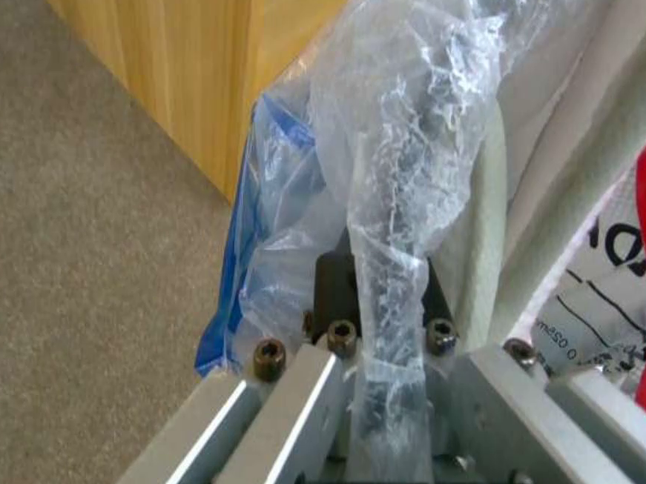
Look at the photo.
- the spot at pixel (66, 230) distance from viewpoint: 418 millimetres
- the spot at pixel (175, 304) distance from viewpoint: 415 millimetres
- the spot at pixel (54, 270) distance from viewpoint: 394 millimetres
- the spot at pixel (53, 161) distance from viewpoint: 453 millimetres
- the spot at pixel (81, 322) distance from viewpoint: 377 millimetres
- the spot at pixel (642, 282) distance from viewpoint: 204 millimetres
